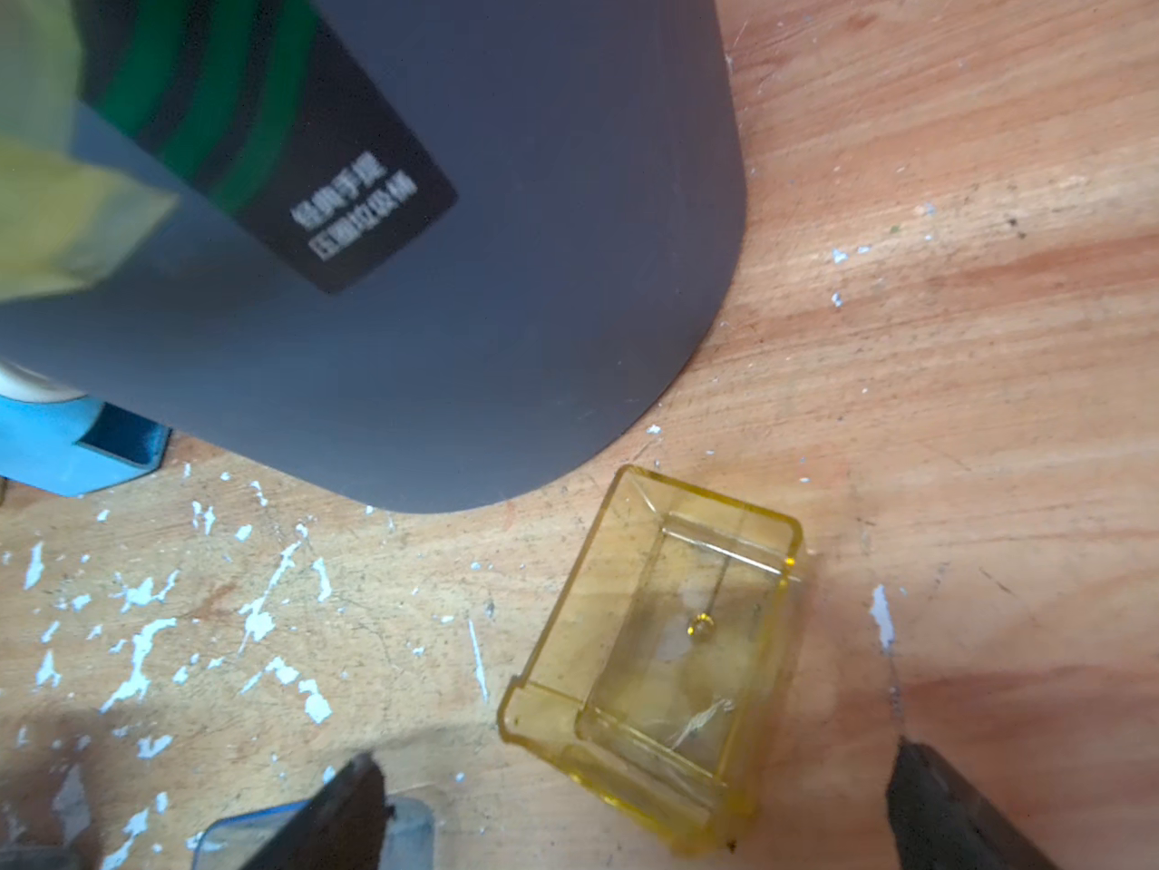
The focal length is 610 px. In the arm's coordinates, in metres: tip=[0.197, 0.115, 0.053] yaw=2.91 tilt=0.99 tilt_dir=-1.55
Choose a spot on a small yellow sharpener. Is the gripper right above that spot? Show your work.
Small yellow sharpener: pixel (642, 699)
Going straight down, the gripper lands at: (717, 780)
Gap right in the image ≈ -0.018 m
Gap up in the image ≈ 0.016 m
Image right, in the arm's axes = (cos(yaw), sin(yaw)) = (cos(2.91), sin(2.91)) = (-0.973, 0.230)
Image up, in the arm's axes = (-sin(yaw), cos(yaw)) = (-0.230, -0.973)
Move = gap right × image right + gap up × image up = -0.018 × (-0.973, 0.230) + 0.016 × (-0.230, -0.973) = (0.014, -0.020) m
New position = tip + move = (0.197, 0.115) + (0.014, -0.020) = (0.211, 0.095) m
Distance to move = √(0.014² + (-0.020)²) = 0.024 m
Lined up (within 0.02 m)? 0.024 ≥ 0.02, so no
